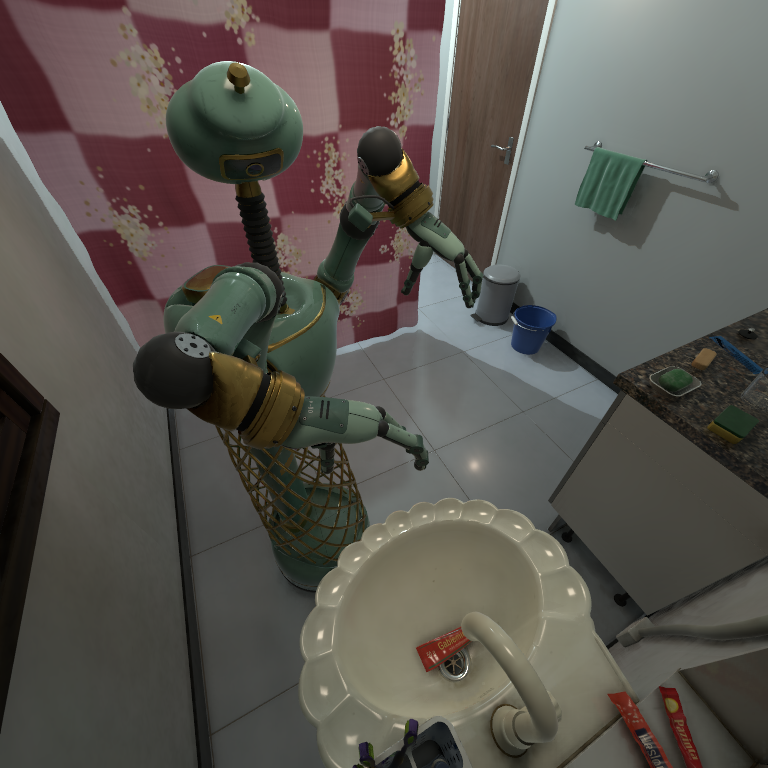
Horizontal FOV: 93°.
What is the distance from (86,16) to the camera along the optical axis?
1.122m

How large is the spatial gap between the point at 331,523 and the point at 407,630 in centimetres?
74.4

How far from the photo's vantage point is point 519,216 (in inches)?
96.19

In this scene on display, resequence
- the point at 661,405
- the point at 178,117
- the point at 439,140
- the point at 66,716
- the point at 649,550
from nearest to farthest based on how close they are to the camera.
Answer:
the point at 178,117, the point at 66,716, the point at 661,405, the point at 649,550, the point at 439,140

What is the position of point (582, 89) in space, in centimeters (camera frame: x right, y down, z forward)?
(100.6, -149.3, 182.9)

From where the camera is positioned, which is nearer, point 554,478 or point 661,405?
point 661,405

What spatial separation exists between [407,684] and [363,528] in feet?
2.382

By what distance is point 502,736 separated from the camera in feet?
1.679

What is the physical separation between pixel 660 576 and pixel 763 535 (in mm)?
390

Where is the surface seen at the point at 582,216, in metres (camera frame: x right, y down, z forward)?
(1.123, -0.948, 2.042)

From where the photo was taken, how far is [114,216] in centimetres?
146.0

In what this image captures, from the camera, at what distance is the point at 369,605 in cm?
70.4

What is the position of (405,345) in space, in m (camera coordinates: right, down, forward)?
(0.150, -0.269, 2.524)

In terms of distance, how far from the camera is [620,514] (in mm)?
1205

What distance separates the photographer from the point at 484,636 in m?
0.438

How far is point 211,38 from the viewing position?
127.0 cm

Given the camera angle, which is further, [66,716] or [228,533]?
[228,533]

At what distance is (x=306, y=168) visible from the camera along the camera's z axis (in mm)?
1666

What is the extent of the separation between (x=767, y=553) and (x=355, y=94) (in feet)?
6.794

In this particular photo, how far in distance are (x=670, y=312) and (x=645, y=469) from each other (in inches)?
44.97

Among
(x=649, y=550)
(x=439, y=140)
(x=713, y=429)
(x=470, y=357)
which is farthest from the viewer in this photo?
(x=439, y=140)

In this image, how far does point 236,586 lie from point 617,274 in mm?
2391

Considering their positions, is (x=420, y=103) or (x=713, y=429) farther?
(x=420, y=103)
